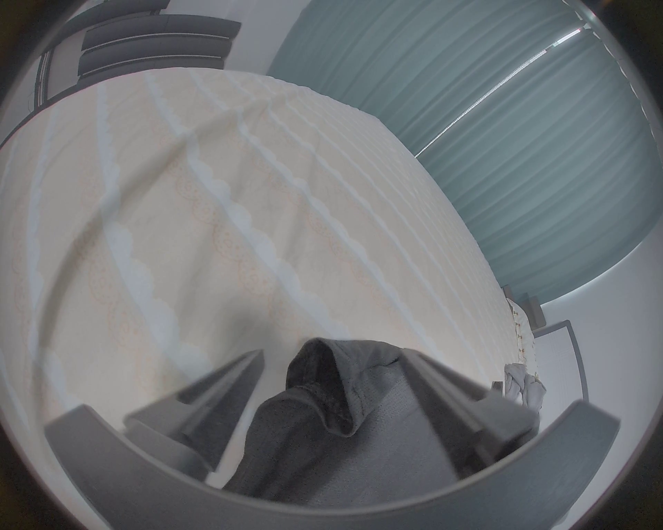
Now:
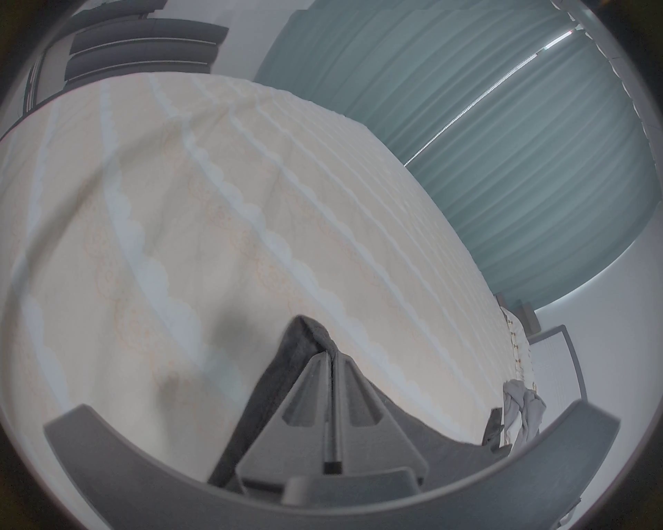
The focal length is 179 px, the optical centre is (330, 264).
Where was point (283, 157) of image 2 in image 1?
[315, 146]
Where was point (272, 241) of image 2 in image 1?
[316, 204]
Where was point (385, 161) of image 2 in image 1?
[397, 152]
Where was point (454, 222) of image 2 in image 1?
[463, 213]
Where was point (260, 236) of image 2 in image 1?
[308, 200]
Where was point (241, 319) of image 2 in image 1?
[301, 248]
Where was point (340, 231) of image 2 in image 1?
[361, 204]
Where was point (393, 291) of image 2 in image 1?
[402, 253]
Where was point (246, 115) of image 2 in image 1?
[281, 110]
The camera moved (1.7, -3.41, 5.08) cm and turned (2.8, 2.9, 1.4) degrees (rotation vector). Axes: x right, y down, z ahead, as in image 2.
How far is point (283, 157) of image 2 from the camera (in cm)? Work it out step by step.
Same point in image 1: (315, 146)
Lens distortion: too large to triangulate
Depth ≈ 18.3 cm
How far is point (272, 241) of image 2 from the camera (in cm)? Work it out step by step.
Same point in image 1: (316, 204)
Lens distortion: small
Without the rotation = (316, 204) rotated by (-2.8, -2.9, -1.4) degrees = (306, 214)
Shift in x = 306 − 272 = 34 px
Pixels from centre = 306 − 330 = -24 px
Depth = (focal length × move right − pixels from centre × move ahead) / shift = (179 × 1.7 − (-24) × 5.08) / 34 = (304.3 − (-121.92)) / 34 = 426.22 / 34 = 12.5 cm
